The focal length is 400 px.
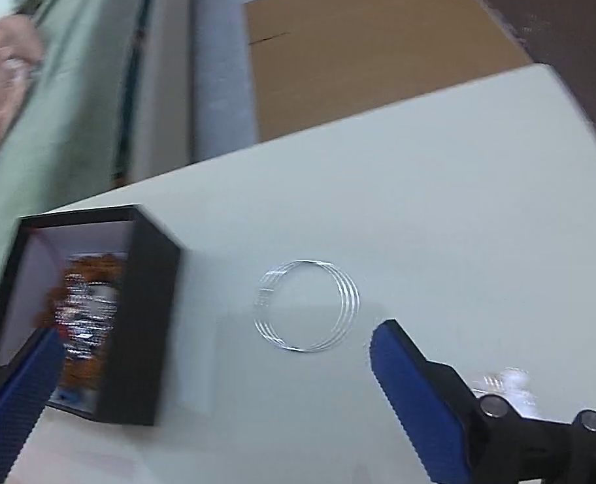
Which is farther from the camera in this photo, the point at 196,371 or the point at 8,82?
the point at 8,82

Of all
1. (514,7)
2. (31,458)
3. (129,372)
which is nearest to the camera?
(129,372)

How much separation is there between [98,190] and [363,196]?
1.115 feet

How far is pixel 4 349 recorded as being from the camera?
20.1 centimetres

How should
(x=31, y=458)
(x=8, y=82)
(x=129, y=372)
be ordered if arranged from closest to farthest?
(x=129, y=372), (x=31, y=458), (x=8, y=82)

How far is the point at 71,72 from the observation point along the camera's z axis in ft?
1.443

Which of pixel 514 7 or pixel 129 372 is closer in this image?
pixel 129 372

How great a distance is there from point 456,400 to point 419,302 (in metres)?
0.131

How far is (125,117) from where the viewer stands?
56.4 cm

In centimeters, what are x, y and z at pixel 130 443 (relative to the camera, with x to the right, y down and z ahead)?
(-9.4, 12.4, 20.5)

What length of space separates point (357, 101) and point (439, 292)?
2.396 ft

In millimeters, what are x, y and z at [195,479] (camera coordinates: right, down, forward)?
(-50, 133, 190)

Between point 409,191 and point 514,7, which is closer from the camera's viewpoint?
point 409,191

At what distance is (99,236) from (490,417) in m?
0.237

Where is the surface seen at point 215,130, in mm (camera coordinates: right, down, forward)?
(-193, -268, 925)

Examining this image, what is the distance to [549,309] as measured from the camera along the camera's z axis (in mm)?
182

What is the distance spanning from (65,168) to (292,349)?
33.0 centimetres

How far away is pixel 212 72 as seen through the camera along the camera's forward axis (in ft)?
3.369

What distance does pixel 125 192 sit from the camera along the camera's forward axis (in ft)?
0.956

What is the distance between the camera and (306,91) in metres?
0.903

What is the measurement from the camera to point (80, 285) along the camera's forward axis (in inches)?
8.91

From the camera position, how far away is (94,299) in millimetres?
215

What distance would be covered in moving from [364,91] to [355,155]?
67.9 centimetres
